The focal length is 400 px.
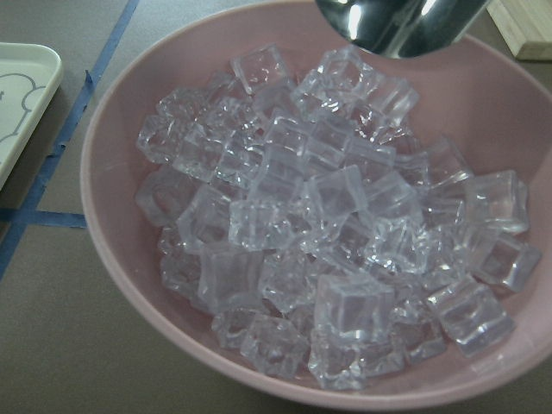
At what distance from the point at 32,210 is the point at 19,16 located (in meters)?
0.227

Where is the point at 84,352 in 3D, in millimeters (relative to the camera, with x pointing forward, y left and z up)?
(202, 97, -72)

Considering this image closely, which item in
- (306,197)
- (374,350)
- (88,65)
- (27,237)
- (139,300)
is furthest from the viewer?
(88,65)

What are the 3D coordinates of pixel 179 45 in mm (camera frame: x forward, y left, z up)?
(200, 48, 82)

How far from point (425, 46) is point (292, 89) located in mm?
68

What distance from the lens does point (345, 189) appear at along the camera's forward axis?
0.600ft

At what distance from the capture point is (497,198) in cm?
18.9

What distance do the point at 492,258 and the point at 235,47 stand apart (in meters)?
0.167

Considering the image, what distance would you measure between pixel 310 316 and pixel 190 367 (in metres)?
0.076

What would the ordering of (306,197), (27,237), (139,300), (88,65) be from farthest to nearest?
(88,65) → (27,237) → (306,197) → (139,300)

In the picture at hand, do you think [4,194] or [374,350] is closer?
[374,350]

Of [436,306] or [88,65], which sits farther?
[88,65]

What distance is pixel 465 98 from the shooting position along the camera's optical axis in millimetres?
216

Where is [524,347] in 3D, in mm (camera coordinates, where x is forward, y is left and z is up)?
(136, -84, -47)

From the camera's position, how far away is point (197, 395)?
19.3 centimetres

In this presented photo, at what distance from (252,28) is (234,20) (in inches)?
0.43

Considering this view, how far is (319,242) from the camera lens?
0.566 ft

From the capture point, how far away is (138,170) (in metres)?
0.188

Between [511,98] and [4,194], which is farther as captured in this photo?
[4,194]

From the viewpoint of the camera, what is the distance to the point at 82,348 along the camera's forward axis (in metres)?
0.203

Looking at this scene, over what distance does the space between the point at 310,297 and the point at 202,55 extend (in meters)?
0.137

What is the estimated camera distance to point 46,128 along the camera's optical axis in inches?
11.31

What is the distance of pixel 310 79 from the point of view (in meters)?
0.212
